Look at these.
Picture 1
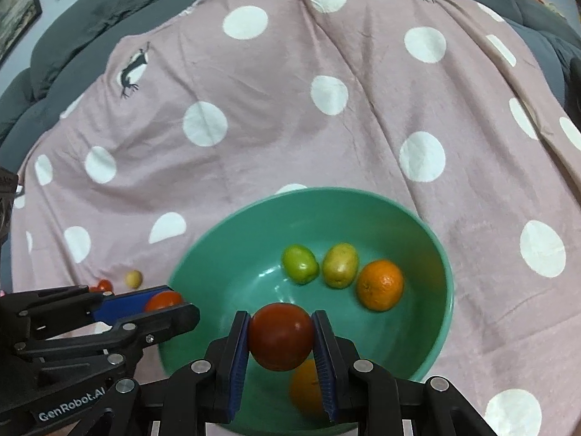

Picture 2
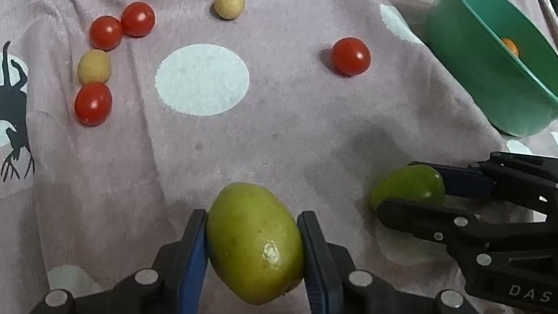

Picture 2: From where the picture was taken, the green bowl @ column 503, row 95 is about 19.6 cm away.
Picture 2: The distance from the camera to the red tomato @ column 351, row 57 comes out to 22.1 cm.
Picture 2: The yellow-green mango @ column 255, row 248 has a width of 3.2 cm.
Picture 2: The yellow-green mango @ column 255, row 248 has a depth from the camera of 9.3 cm.
